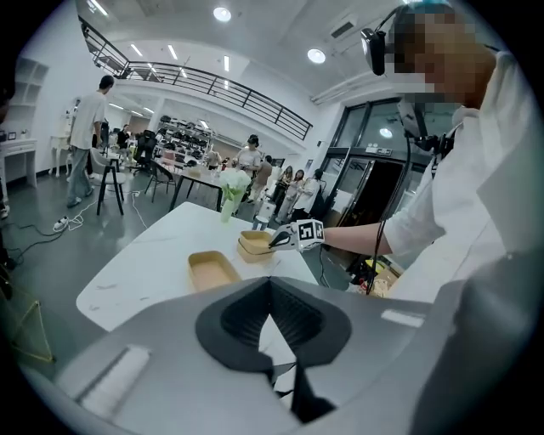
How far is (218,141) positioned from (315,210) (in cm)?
414.7

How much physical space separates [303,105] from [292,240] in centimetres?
522.0

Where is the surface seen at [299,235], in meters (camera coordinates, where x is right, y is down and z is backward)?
(0.095, 0.069, -0.404)

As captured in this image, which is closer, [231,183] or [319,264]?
[231,183]

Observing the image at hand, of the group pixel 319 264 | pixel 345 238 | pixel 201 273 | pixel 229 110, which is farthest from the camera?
pixel 229 110

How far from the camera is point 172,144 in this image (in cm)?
316.4

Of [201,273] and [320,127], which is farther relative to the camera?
[320,127]

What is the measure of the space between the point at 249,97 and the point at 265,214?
3.848 m

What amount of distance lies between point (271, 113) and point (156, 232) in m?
4.757

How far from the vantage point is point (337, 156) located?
3.292 metres

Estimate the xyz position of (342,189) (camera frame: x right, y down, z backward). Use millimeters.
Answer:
(1837, -650, -2993)

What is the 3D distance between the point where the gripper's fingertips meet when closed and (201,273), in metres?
0.318

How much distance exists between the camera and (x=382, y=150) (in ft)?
6.718

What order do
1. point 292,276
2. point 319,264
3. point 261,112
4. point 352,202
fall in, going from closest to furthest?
point 292,276 → point 319,264 → point 352,202 → point 261,112

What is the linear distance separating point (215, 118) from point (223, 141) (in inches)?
36.81

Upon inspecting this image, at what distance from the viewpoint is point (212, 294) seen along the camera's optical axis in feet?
0.221

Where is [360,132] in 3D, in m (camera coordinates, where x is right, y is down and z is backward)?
(2.416, -2.200, -2.649)

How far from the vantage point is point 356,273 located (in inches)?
74.83

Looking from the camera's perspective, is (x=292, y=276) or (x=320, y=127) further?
(x=320, y=127)

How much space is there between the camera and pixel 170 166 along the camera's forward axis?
134.04 inches

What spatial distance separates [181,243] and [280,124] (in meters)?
4.709

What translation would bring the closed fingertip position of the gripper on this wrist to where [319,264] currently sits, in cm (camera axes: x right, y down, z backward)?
(88.9, 86.8, -206.5)

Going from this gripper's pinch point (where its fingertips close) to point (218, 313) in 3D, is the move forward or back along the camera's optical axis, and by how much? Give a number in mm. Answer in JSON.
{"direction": "back", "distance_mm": 58}

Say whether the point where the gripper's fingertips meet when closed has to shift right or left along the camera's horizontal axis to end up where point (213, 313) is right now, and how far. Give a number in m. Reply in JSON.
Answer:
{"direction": "left", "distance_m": 0.036}

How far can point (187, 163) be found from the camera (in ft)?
11.868

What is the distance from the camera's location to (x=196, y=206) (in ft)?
2.278

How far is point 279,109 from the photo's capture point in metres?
3.577
